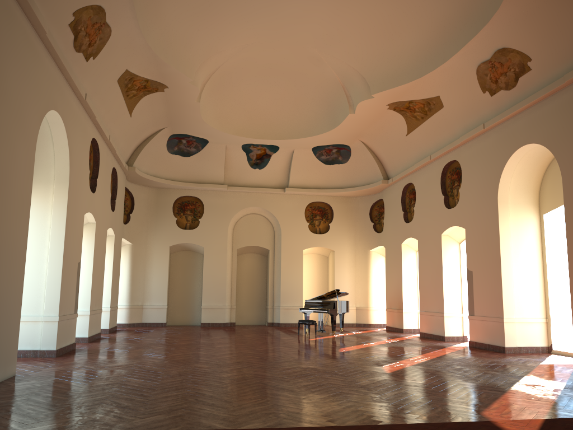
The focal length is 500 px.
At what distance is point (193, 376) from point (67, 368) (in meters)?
2.30

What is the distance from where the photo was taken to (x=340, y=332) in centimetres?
1694

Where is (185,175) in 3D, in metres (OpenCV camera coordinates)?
(-3.90, -1.71, 19.14)

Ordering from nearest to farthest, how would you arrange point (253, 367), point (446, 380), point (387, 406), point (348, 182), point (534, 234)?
point (387, 406)
point (446, 380)
point (253, 367)
point (534, 234)
point (348, 182)

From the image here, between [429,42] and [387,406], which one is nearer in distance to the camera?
[387,406]

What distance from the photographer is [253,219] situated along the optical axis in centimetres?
2022

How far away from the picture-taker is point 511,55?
10.5 meters

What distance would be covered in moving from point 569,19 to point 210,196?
1374 centimetres

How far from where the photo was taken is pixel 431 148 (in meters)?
15.1

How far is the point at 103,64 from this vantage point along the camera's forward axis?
10.9 meters

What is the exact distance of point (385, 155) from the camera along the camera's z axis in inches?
703

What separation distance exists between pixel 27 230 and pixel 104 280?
26.2 ft

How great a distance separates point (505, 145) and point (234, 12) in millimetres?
7259

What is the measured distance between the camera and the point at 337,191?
19.9 meters

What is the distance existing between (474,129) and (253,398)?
9.41 m

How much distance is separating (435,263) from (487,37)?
6648 millimetres

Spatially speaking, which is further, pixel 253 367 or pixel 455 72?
pixel 455 72

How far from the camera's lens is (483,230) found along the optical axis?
12.3 metres

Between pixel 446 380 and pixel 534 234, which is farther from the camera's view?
pixel 534 234

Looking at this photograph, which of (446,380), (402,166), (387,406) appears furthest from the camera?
(402,166)

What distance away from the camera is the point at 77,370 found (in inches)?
318

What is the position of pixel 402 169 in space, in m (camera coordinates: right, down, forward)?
(4.03, -1.77, 17.32)

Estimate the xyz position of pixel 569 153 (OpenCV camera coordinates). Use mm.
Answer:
(5415, -1266, 9481)
